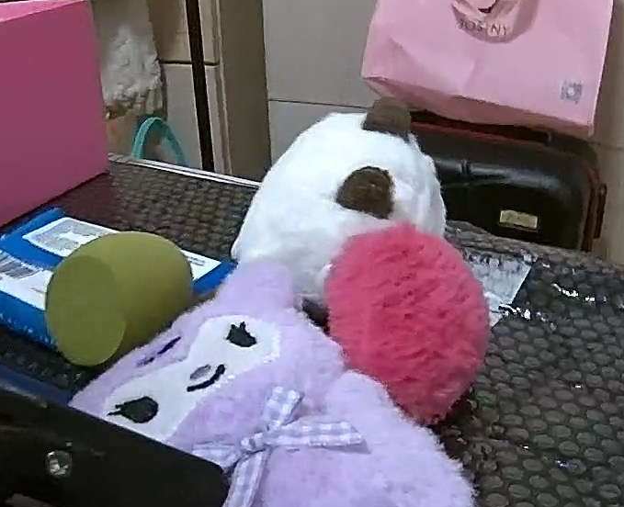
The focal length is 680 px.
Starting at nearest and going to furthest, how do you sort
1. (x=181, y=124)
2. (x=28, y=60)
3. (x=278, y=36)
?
(x=28, y=60) < (x=278, y=36) < (x=181, y=124)

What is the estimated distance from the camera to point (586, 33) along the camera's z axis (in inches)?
30.19

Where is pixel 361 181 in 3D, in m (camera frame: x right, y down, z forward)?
(0.016, -0.024, 0.221)

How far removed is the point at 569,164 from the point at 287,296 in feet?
2.336

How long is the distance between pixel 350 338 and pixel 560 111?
697 millimetres

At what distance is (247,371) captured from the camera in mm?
151

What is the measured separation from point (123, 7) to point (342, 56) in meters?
0.478

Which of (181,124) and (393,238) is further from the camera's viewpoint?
(181,124)

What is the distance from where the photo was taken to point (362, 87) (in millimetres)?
1068

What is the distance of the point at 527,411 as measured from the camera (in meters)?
0.206

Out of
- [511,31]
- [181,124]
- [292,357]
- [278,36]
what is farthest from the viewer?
[181,124]

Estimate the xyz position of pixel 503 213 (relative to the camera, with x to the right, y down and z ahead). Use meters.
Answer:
(0.232, -0.052, 0.812)

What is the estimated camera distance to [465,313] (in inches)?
7.48

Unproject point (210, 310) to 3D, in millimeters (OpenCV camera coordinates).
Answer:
(-26, 15, 176)

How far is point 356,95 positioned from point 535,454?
3.106 ft

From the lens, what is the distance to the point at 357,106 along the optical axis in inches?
42.81

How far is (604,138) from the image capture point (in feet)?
3.059

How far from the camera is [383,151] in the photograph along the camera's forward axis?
232 mm

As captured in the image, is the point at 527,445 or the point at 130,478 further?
the point at 527,445

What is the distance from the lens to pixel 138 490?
0.111 m

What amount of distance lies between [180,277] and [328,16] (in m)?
0.922

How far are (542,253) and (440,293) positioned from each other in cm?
11.9

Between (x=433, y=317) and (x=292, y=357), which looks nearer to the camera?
(x=292, y=357)
